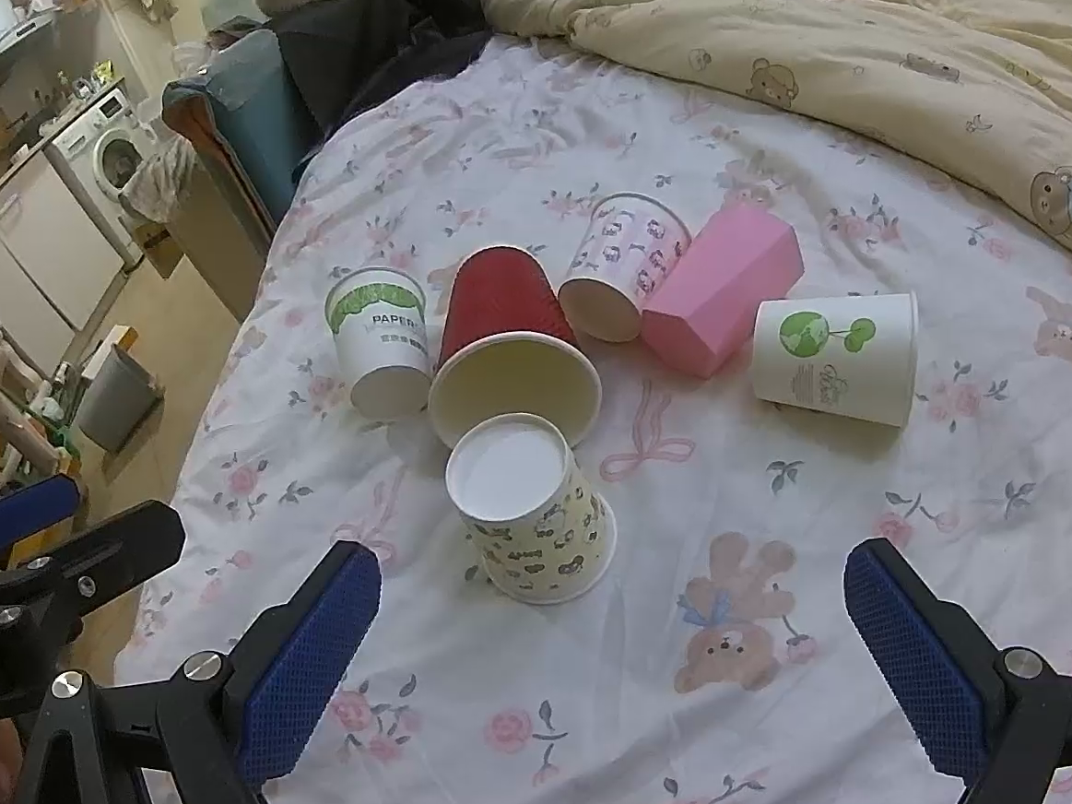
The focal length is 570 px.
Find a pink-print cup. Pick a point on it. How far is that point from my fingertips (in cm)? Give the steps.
Where the fingertips would meet: pixel (617, 541), depth: about 12.9 cm
Pink-print cup: pixel (636, 238), depth: about 31.9 cm
Ahead = object depth - fingertip depth = 31.9 - 12.9 = 19.0 cm
Right of the fingertips: about 1.3 cm
Down from the fingertips: about -12.1 cm
Total distance = sqrt(ahead^2 + right^2 + down^2) = sqrt(19.0^2 + 1.3^2 + (-12.1)^2) = 22.6 cm
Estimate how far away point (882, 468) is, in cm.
25.9
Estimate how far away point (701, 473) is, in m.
0.280
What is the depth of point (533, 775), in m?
0.196
